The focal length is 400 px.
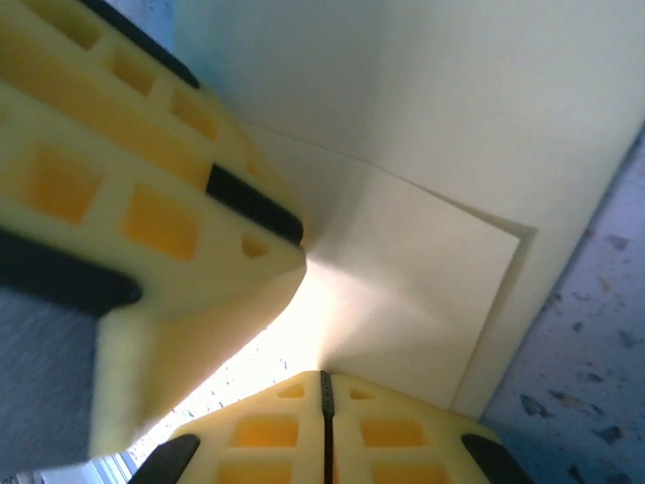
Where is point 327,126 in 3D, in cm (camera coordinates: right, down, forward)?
(0.1, -2.2, 7.4)

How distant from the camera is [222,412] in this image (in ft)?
0.228

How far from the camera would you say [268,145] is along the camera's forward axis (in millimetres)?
85

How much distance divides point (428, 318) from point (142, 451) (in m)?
0.218

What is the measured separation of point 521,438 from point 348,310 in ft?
0.124

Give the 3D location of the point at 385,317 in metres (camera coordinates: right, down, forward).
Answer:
(0.012, 0.014, 0.077)

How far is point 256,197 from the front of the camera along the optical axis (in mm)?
68

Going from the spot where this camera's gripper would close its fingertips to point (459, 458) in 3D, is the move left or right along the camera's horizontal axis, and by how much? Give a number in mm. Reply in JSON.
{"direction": "right", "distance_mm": 18}

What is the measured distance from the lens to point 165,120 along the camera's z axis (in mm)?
61

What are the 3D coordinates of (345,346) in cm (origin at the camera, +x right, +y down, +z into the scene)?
(0.5, 2.2, 8.6)

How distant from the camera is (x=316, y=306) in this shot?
0.089 metres

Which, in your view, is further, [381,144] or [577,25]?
[381,144]

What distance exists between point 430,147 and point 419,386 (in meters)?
0.045

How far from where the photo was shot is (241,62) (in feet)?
0.277

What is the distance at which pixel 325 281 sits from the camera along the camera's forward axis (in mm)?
85

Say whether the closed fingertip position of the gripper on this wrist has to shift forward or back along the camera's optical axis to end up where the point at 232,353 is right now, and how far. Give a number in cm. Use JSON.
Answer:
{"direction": "back", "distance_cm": 2.8}

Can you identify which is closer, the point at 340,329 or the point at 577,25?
the point at 577,25

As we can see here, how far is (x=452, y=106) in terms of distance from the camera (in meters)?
0.058

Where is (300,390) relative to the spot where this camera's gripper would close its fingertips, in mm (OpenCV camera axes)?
(-6, -5, -12)

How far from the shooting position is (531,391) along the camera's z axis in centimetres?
6.1

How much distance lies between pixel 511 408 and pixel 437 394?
13 millimetres

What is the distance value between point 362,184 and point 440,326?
0.029m

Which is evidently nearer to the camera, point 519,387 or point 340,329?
point 519,387

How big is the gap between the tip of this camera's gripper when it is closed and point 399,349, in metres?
0.026

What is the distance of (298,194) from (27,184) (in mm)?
50
